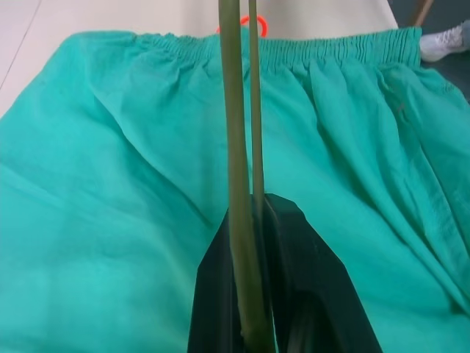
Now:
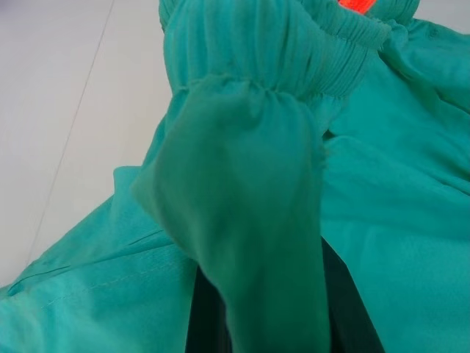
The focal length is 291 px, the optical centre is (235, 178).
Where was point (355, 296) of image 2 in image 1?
on the gripper
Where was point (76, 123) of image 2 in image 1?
out of view
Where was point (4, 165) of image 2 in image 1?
out of view
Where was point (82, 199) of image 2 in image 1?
out of view
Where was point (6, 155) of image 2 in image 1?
out of view
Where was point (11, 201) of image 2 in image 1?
out of view
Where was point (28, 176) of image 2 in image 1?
out of view
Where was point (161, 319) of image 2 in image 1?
out of view
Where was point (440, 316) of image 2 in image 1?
out of view
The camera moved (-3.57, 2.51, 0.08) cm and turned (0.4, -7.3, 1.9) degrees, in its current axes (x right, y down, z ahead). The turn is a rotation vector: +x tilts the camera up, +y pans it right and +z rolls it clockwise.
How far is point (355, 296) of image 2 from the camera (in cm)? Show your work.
In image 1: it moves with the camera, so can't triangulate
Depth ≈ 6.4 cm
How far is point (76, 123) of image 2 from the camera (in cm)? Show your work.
In image 1: out of view, so can't triangulate
Depth ≈ 27.3 cm
